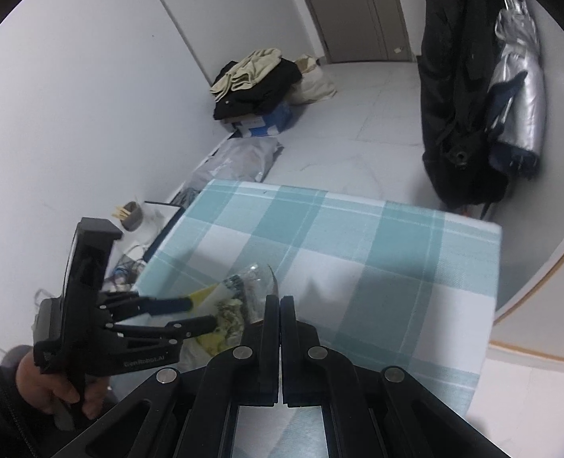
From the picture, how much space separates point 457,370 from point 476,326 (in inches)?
1.61

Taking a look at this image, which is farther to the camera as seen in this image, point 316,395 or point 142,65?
point 142,65

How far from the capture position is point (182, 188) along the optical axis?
1.080m

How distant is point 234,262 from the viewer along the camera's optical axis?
290 mm

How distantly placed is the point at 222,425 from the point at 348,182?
0.933 metres

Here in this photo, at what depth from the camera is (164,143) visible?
1057 mm

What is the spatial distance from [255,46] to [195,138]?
2.778 feet

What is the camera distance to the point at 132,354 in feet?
0.433

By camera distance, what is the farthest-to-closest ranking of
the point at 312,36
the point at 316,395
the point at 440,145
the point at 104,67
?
the point at 312,36
the point at 104,67
the point at 440,145
the point at 316,395

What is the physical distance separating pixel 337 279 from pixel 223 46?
1540mm

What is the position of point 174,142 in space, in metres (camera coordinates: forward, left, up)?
(1.098, 0.537, 0.440)

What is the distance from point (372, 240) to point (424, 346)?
0.391ft

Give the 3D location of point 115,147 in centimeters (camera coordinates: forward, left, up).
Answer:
(86.3, 73.0, 36.7)

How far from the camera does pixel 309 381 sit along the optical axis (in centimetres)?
6.8

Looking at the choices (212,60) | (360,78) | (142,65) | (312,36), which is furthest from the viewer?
(312,36)

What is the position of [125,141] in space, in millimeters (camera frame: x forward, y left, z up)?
(894, 696, 403)

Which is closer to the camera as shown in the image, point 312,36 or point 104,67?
point 104,67

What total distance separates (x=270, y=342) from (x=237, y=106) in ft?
3.983

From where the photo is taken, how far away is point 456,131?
0.847 feet

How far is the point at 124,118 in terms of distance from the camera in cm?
85.5

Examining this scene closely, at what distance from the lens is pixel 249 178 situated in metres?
1.019

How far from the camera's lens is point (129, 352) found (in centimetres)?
13.0
